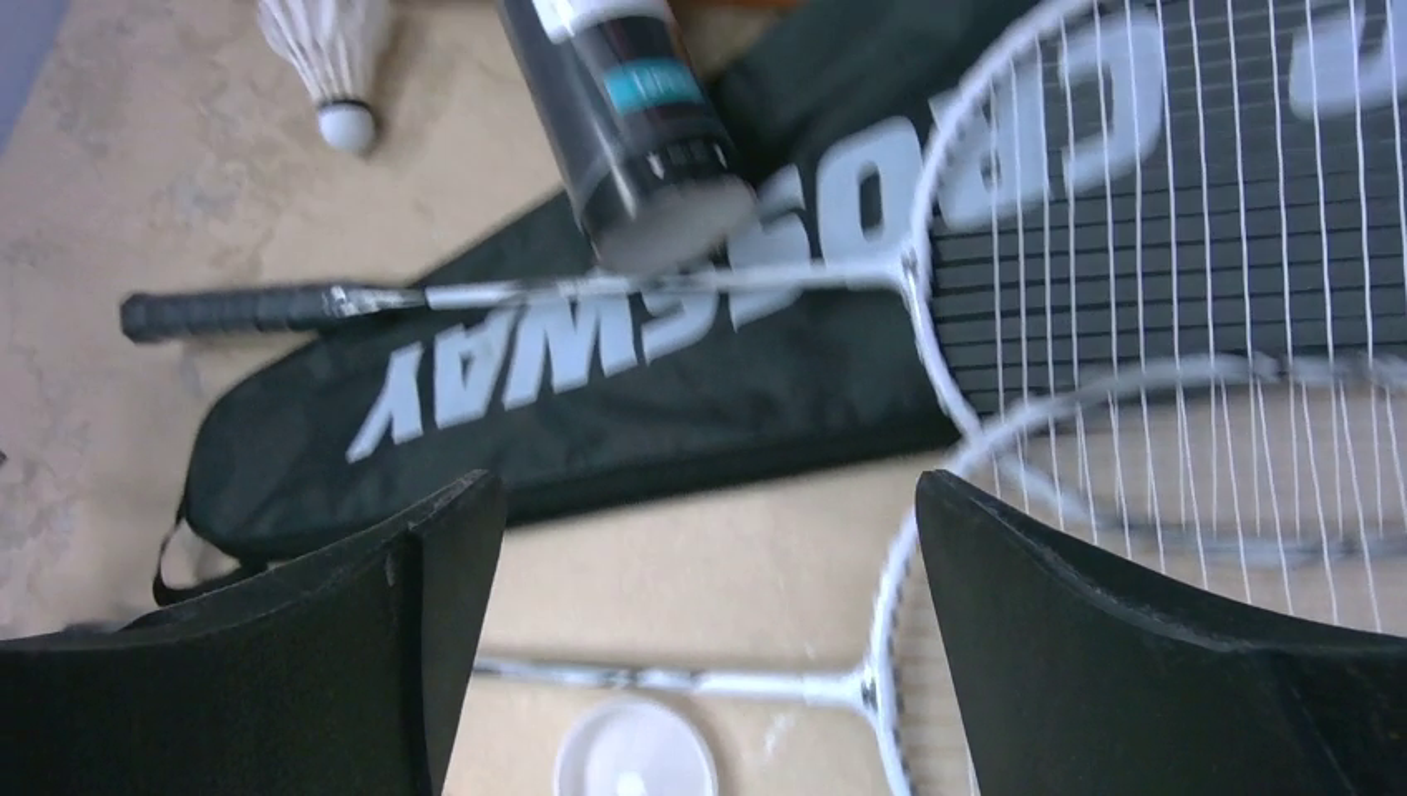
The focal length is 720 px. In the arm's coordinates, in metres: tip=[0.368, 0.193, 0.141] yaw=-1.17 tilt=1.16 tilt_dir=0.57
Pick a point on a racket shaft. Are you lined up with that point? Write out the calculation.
Racket shaft: pixel (774, 687)
Going straight down, the gripper lands at: (840, 527)
Gap right in the picture ≈ -0.024 m
Gap up in the picture ≈ -0.057 m
Picture right, in the arm's axes = (cos(yaw), sin(yaw)) = (cos(-1.17), sin(-1.17)) = (0.390, -0.921)
Picture up, in the arm's axes = (-sin(yaw), cos(yaw)) = (0.921, 0.390)
Move = gap right * picture right + gap up * picture up = -0.024 * (0.390, -0.921) + (-0.057) * (0.921, 0.390) = (-0.062, 0.000) m
Target = tip + move = (0.368, 0.193) + (-0.062, 0.000) = (0.306, 0.193) m
Length of the move = sqrt((-0.062)^2 + 0.000^2) = 0.062 m
Lined up (within 0.02 m)? 0.062 >= 0.02, so no
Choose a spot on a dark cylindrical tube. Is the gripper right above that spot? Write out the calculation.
Dark cylindrical tube: pixel (661, 198)
Going straight down, the gripper lands at: (840, 527)
Gap right in the picture ≈ -0.042 m
Gap up in the picture ≈ 0.108 m
Picture right, in the arm's axes = (cos(yaw), sin(yaw)) = (cos(-1.17), sin(-1.17)) = (0.390, -0.921)
Picture up, in the arm's axes = (-sin(yaw), cos(yaw)) = (0.921, 0.390)
Move = gap right * picture right + gap up * picture up = -0.042 * (0.390, -0.921) + 0.108 * (0.921, 0.390) = (0.083, 0.081) m
Target = tip + move = (0.368, 0.193) + (0.083, 0.081) = (0.451, 0.274) m
Length of the move = sqrt(0.083^2 + 0.081^2) = 0.116 m
Lined up (within 0.02 m)? 0.116 >= 0.02, so no
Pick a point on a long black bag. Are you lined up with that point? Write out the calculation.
Long black bag: pixel (618, 398)
Going straight down, the gripper lands at: (840, 527)
Gap right in the picture ≈ -0.092 m
Gap up in the picture ≈ 0.057 m
Picture right, in the arm's axes = (cos(yaw), sin(yaw)) = (cos(-1.17), sin(-1.17)) = (0.390, -0.921)
Picture up, in the arm's axes = (-sin(yaw), cos(yaw)) = (0.921, 0.390)
Move = gap right * picture right + gap up * picture up = -0.092 * (0.390, -0.921) + 0.057 * (0.921, 0.390) = (0.017, 0.107) m
Target = tip + move = (0.368, 0.193) + (0.017, 0.107) = (0.385, 0.300) m
Length of the move = sqrt(0.017^2 + 0.107^2) = 0.108 m
Lined up (within 0.02 m)? 0.108 >= 0.02, so no
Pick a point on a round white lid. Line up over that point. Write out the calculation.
Round white lid: pixel (632, 753)
Going straight down, the gripper lands at: (840, 527)
Gap right in the picture ≈ -0.084 m
Gap up in the picture ≈ -0.085 m
Picture right, in the arm's axes = (cos(yaw), sin(yaw)) = (cos(-1.17), sin(-1.17)) = (0.390, -0.921)
Picture up, in the arm's axes = (-sin(yaw), cos(yaw)) = (0.921, 0.390)
Move = gap right * picture right + gap up * picture up = -0.084 * (0.390, -0.921) + (-0.085) * (0.921, 0.390) = (-0.111, 0.044) m
Target = tip + move = (0.368, 0.193) + (-0.111, 0.044) = (0.257, 0.237) m
Length of the move = sqrt((-0.111)^2 + 0.044^2) = 0.119 m
Lined up before the move (within 0.02 m)? 0.119 >= 0.02, so no
